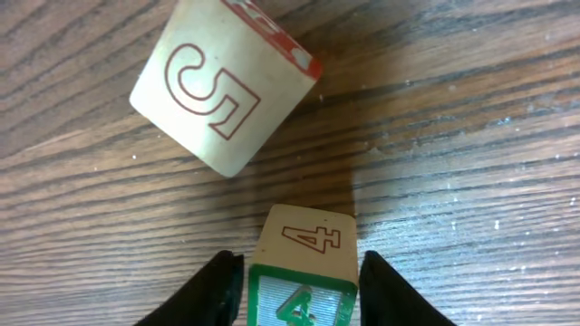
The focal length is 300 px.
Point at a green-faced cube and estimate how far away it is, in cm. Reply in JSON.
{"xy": [304, 265], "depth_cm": 8.1}
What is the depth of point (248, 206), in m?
0.108
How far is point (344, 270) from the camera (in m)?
0.081
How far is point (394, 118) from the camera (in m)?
0.086
